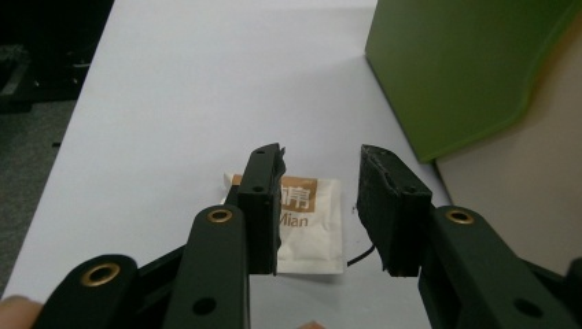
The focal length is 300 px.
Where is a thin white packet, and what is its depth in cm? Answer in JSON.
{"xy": [309, 222], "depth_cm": 14.4}
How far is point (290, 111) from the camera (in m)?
0.201
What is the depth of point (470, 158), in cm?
14.4
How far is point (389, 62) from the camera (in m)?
0.204
